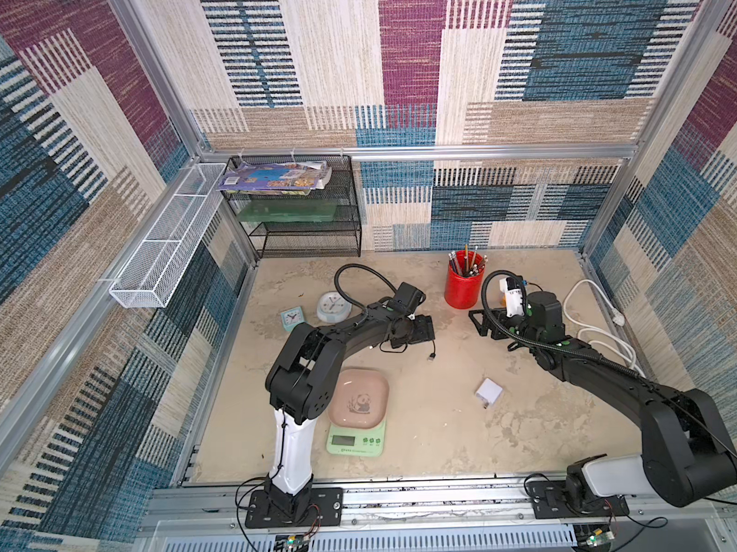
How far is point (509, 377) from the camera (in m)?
0.94
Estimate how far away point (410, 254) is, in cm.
125.4
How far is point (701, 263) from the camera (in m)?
0.79
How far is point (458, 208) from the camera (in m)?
1.14
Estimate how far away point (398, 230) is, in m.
1.20
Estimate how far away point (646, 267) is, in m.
0.97
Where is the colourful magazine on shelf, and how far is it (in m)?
(277, 176), 0.843 m
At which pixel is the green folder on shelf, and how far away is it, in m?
(254, 210), 1.015 m
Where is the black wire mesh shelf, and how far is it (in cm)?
(326, 219), 96.2 cm
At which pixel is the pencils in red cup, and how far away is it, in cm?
(466, 267), 103.6 cm
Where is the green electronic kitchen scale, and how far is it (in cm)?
(372, 439), 81.7 cm
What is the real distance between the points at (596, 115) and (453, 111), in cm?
37.3
